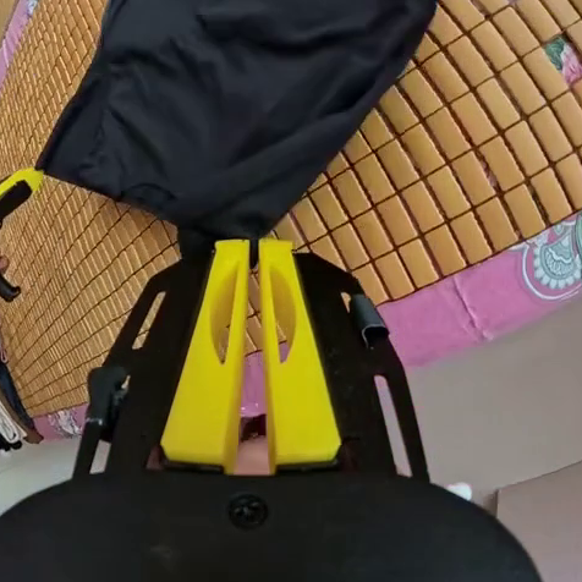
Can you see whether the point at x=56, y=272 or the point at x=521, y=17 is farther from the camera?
point at x=56, y=272
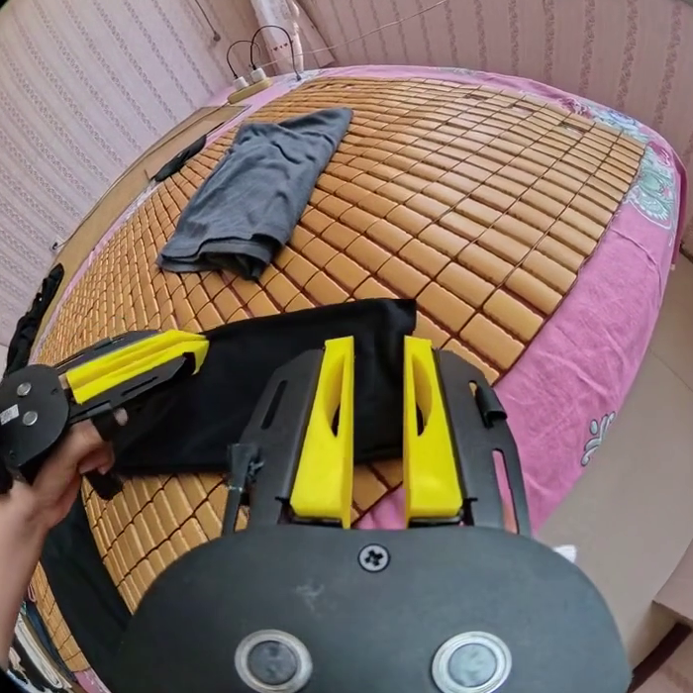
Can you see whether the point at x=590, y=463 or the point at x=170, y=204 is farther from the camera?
point at x=170, y=204
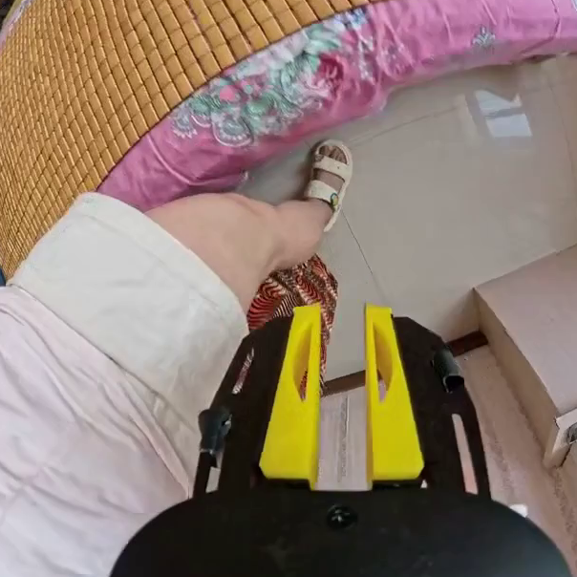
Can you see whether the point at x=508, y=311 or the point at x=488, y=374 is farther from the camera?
point at x=488, y=374
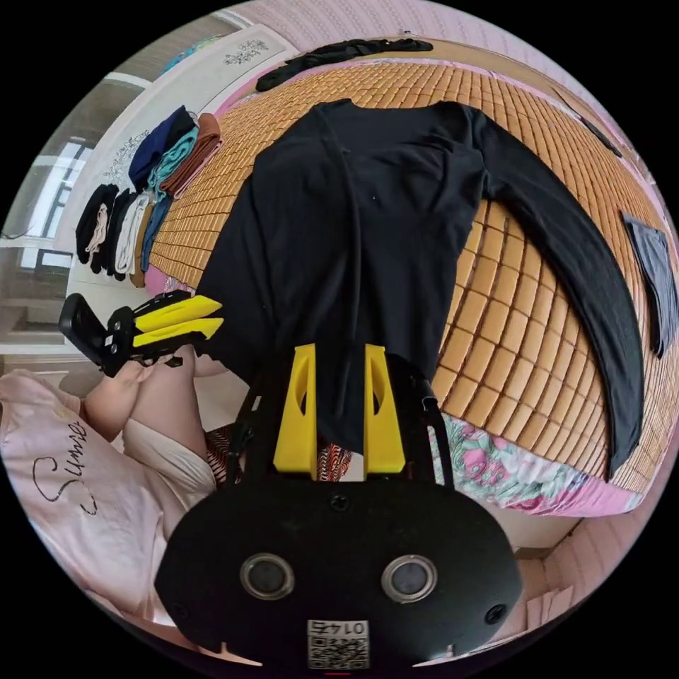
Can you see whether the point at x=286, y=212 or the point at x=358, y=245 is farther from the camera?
point at x=286, y=212
